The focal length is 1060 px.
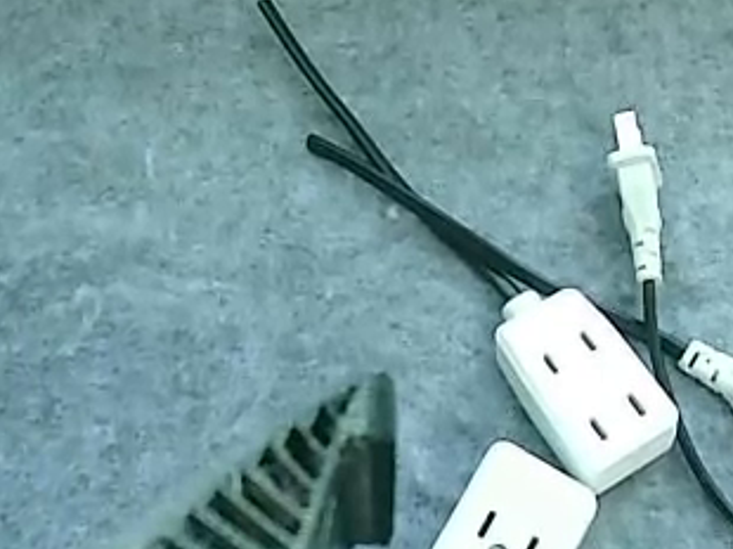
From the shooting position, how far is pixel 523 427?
28.3 cm

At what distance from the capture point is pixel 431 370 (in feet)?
0.953

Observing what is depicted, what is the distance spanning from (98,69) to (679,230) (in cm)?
18.2

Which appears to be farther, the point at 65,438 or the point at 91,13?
the point at 91,13

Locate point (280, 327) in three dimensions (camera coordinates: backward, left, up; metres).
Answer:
(-0.297, 0.023, -0.014)

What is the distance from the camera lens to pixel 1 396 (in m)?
0.292

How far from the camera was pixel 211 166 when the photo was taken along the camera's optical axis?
317 mm

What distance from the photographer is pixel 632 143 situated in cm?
30.0

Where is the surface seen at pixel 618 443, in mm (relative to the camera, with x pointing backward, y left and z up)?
(-260, -62, -41)

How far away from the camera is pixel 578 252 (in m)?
0.303

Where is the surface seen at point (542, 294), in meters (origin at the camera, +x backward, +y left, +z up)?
(-0.295, -0.049, -0.006)

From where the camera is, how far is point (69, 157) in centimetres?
32.0

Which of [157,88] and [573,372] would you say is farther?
[157,88]

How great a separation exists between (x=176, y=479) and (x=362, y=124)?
0.115 metres

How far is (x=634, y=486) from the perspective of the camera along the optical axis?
278 millimetres

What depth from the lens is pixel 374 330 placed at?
0.295 meters

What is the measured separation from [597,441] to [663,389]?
22 mm

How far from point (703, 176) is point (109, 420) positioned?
0.181 m

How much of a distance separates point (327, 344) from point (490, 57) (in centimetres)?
10.7

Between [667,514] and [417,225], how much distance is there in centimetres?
10.4
